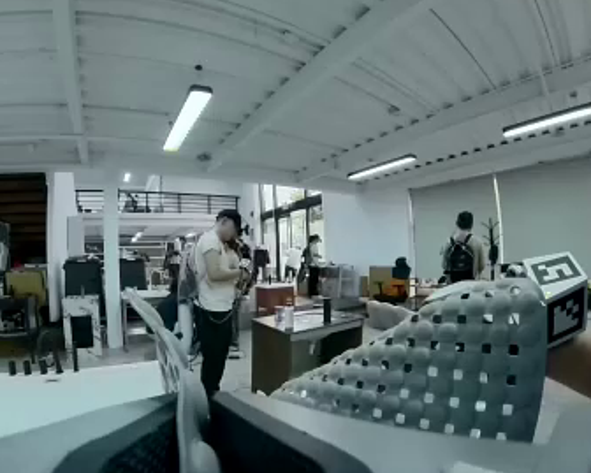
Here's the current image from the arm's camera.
1. So how far away from us is pixel x=30, y=201 in this picture? Report lengths in centimetres. Round it.
252 centimetres
2. With pixel x=340, y=80 as zero, what's the depth of pixel x=143, y=276? Report lengths in centimetres. Round it.
80 centimetres
3. Let me know the depth of pixel x=354, y=157. Report lengths in centimetres. Round it.
406 centimetres
4. I want to know how far pixel x=431, y=141 is from the camera. Report lengths in centimetres. Round it.
366 centimetres
5. Could you check which is nearer to the camera, pixel x=336, y=46 or pixel x=335, y=232?
pixel x=336, y=46
